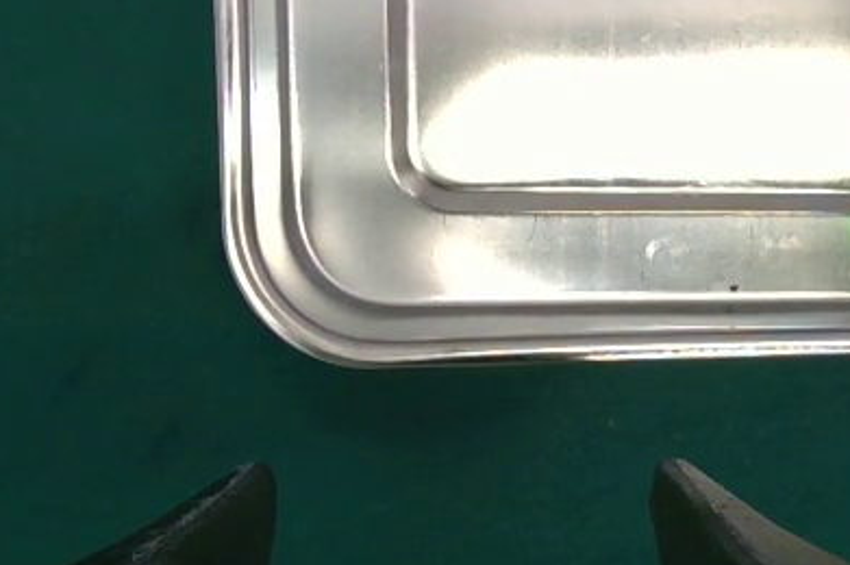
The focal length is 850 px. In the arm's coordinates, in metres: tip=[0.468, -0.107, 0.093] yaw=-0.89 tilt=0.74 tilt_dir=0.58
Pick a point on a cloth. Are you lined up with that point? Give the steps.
Cloth: at (64, 240)
Going straight down, the gripper lands at: (449, 396)
Gap right in the image ≈ -0.094 m
Gap up in the image ≈ 0.040 m
Image right, in the arm's axes = (cos(yaw), sin(yaw)) = (cos(-0.89), sin(-0.89)) = (0.629, -0.777)
Image up, in the arm's axes = (-sin(yaw), cos(yaw)) = (0.777, 0.629)
Move = gap right * image right + gap up * image up = -0.094 * (0.629, -0.777) + 0.040 * (0.777, 0.629) = (-0.028, 0.098) m
Goal = tip + move = (0.468, -0.107) + (-0.028, 0.098) = (0.440, -0.009) m
Distance to move = sqrt((-0.028)^2 + 0.098^2) = 0.102 m
Lined up (within 0.02 m)? 0.102 >= 0.02, so no
